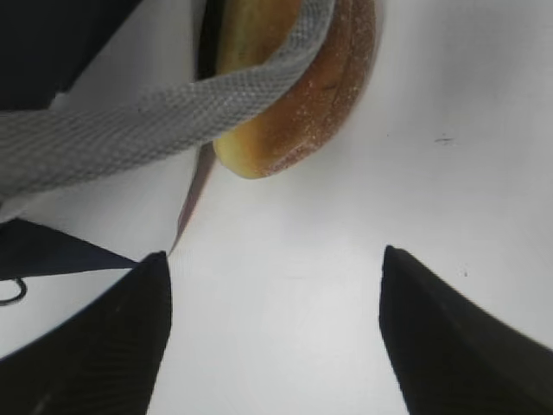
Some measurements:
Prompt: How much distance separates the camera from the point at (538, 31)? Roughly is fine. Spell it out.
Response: Nineteen centimetres.

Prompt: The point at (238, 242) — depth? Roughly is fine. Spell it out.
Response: Twenty-four centimetres.

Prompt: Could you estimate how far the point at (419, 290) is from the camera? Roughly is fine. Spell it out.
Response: Nine centimetres.

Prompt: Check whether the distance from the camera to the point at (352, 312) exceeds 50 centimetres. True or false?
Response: False.

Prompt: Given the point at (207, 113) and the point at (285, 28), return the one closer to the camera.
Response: The point at (207, 113).

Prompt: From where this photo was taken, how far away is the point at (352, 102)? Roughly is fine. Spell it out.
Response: Nineteen centimetres.

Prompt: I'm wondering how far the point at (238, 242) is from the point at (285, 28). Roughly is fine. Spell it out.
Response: Twelve centimetres.

